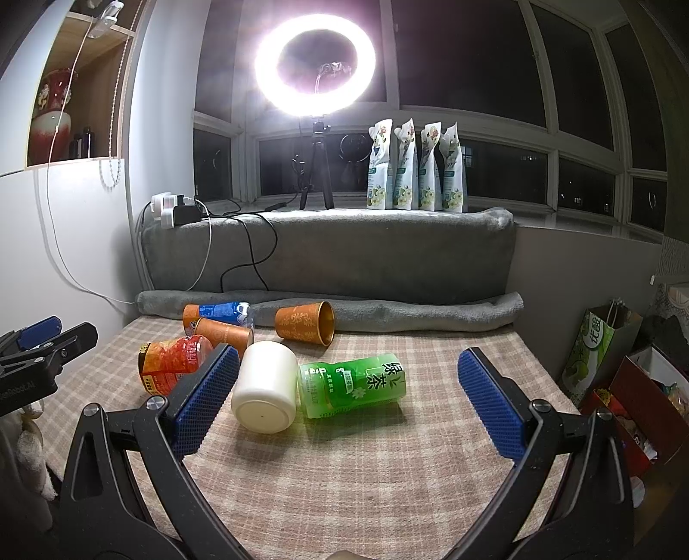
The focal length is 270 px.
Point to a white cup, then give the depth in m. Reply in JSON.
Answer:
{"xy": [266, 392], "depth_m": 0.238}

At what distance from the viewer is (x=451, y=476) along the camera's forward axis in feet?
0.611

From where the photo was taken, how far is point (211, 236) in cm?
49.2

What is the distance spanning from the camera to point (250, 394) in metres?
0.234

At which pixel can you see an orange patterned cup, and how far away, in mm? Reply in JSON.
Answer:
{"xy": [306, 323], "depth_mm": 403}

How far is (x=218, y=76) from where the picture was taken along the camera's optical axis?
86.1cm

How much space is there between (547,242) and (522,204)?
0.893m

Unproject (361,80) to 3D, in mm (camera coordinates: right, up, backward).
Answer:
(33, 412, -462)

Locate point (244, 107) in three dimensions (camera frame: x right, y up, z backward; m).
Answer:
(-0.495, 0.806, -1.046)

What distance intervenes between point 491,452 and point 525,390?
123 mm

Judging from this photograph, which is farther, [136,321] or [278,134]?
[278,134]

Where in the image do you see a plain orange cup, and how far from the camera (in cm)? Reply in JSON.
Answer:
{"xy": [224, 333], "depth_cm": 35.7}

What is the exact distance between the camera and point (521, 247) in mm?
444

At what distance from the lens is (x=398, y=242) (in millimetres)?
466

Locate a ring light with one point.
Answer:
(315, 65)

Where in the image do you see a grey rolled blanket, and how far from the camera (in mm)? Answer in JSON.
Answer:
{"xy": [388, 308], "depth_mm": 452}

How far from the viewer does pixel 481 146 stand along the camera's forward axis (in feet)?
3.541

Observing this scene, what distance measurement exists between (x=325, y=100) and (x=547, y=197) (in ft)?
4.225

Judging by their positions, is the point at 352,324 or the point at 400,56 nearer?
the point at 352,324

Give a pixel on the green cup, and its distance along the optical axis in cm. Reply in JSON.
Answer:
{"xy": [353, 384], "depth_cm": 26.9}

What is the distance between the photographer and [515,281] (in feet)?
1.533

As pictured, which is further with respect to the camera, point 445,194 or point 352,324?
point 445,194

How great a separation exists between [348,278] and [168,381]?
0.352 metres
